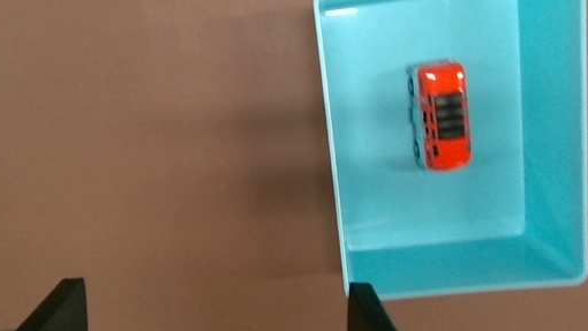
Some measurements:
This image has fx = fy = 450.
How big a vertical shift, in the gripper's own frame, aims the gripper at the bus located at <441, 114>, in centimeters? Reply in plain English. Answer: For the arm to point straight at the bus located at <441, 114>, its up/down shift in the gripper's own frame is 4.1 cm up.
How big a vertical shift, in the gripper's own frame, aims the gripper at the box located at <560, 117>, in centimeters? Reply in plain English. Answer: For the arm to point straight at the box located at <560, 117>, its up/down shift in the gripper's own frame is 4.0 cm up.
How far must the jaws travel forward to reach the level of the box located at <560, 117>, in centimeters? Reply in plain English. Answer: Counting only the direction the gripper points, the box located at <560, 117> is ahead of the jaw tips by 29.2 cm.
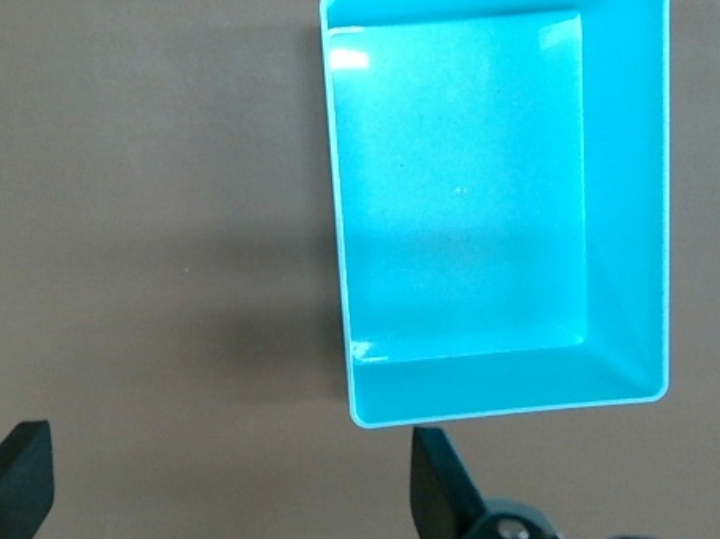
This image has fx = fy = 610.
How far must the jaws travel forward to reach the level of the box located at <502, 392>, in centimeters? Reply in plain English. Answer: Counting only the direction the gripper points, the box located at <502, 392> is ahead of the jaw tips by 31.2 cm.
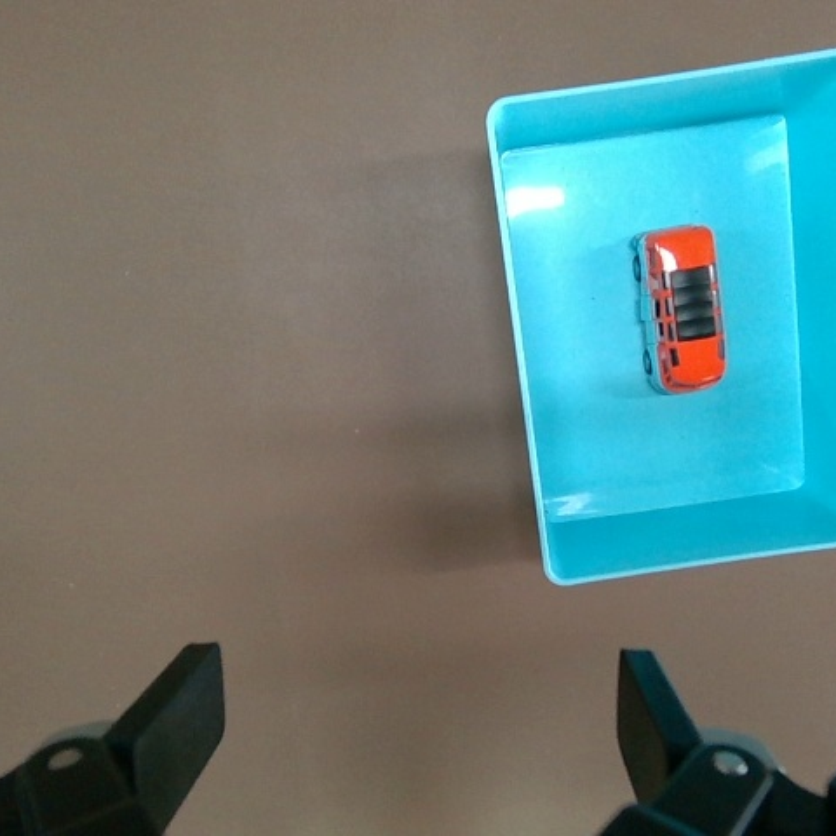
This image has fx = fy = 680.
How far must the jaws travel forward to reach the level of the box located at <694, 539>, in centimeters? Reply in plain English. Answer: Counting only the direction the gripper points, the box located at <694, 539> is ahead of the jaw tips by 33.5 cm.
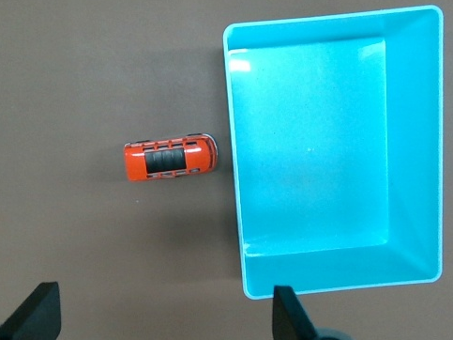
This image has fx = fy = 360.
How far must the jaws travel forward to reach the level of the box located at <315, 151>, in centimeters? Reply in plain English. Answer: Counting only the direction the gripper points, the box located at <315, 151> is ahead of the jaw tips by 35.2 cm.
